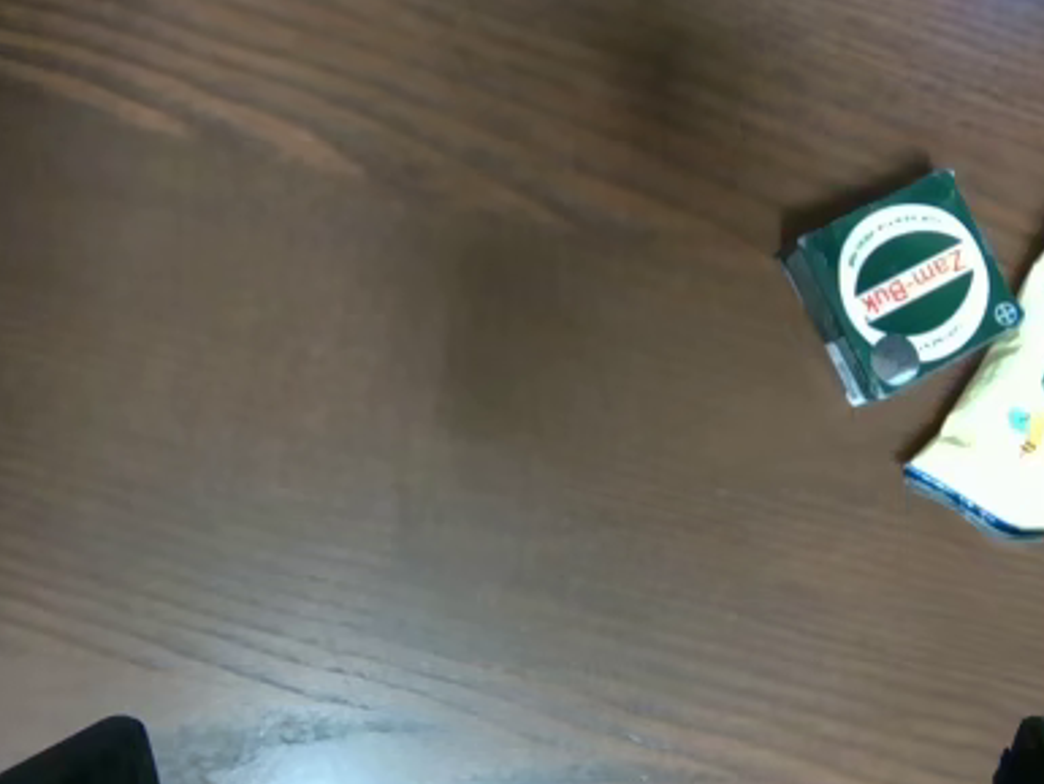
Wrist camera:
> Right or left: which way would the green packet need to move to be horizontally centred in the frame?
left
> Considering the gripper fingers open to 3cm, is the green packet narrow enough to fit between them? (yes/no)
No
